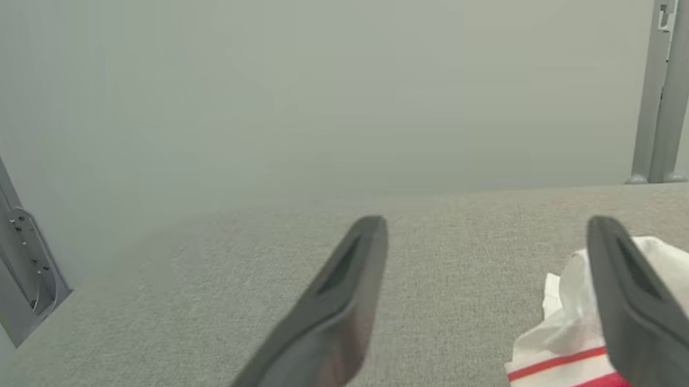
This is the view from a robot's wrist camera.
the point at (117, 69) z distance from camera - 78.5 centimeters
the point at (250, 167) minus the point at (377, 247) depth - 72.3 centimeters
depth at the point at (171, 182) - 85.5 centimeters
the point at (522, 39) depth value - 67.3 centimeters
